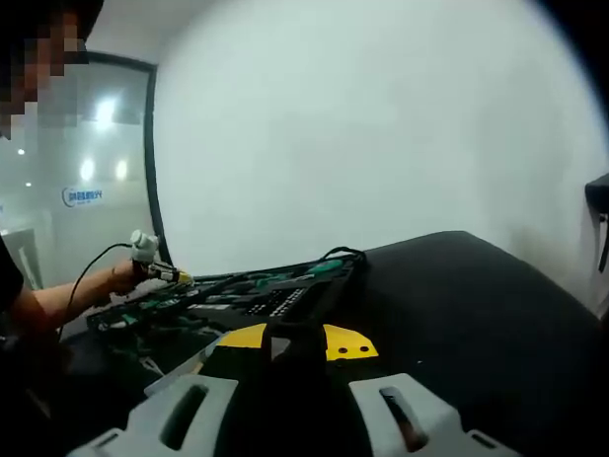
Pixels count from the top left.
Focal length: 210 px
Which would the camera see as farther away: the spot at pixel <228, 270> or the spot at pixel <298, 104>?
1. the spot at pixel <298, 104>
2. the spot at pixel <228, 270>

2

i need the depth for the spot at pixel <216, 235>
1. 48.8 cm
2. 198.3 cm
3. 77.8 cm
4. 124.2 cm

3

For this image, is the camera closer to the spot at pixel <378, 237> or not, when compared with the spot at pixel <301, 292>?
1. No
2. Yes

1

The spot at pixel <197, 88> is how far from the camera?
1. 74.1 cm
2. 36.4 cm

1

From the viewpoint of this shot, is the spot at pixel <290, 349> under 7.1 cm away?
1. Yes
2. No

2

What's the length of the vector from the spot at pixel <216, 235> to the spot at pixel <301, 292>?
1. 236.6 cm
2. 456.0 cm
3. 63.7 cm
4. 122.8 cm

3

